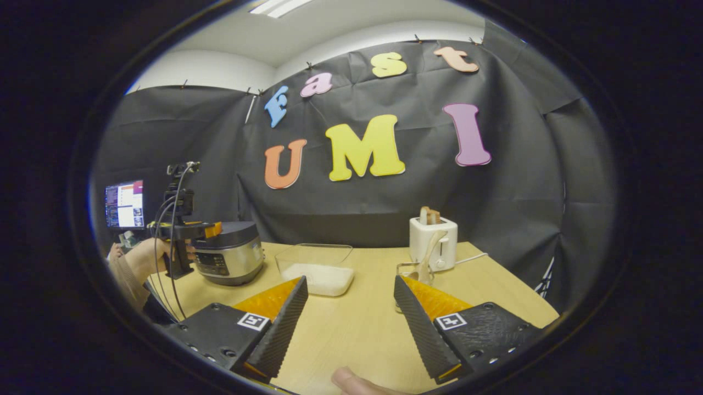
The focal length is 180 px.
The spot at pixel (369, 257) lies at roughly 650 mm from the camera.
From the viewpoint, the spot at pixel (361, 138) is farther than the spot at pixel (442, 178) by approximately 131 mm.
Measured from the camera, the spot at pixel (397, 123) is 648 mm away.
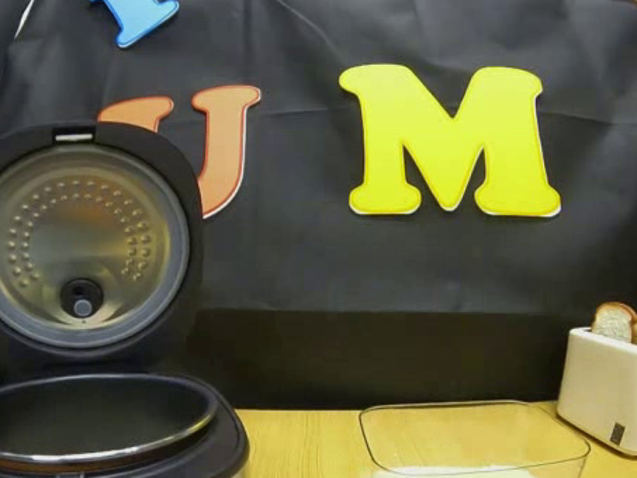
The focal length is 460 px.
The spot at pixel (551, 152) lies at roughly 599 mm from the camera.
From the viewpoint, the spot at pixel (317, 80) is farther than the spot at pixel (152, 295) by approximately 325 mm.
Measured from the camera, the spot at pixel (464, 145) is 621 mm away.
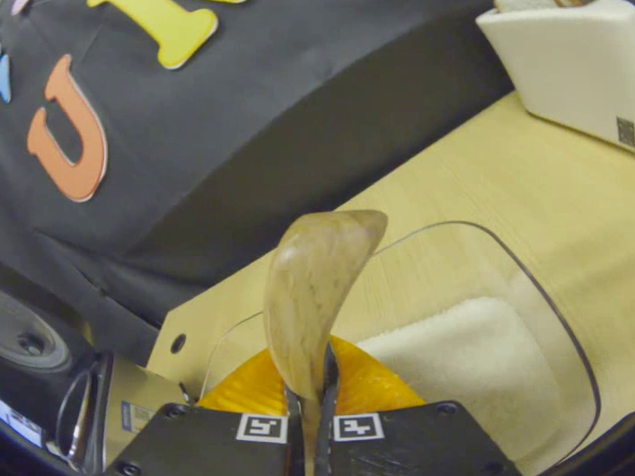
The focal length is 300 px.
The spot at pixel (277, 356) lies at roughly 94 mm from the camera.
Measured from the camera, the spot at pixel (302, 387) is 93 mm away.
